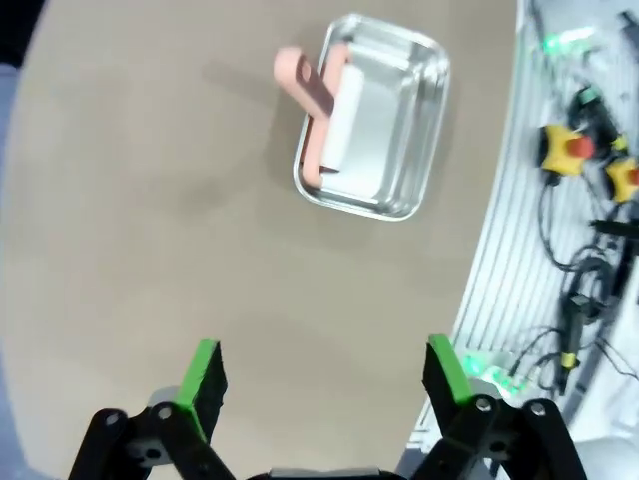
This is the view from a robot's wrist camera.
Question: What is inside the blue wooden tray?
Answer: The tray is not blue wood but silver-coloured metal, and it holds a pink-handled object.

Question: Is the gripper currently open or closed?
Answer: The gripper is open.

Question: i need the depth for pixel 312,229
Answer: 0.385m

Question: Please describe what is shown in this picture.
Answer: The picture shows a metal tray holding a pink-handled object on a tan surface, with two black and green gripper fingers in the foreground and cables and yellow and red devices on a ridged metallic surface to the right.

Question: In the actual world, pixel 287,446 is how far from the point seen at 151,200?
Answer: 0.351m

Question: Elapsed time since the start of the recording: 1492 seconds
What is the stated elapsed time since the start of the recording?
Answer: 1492 seconds

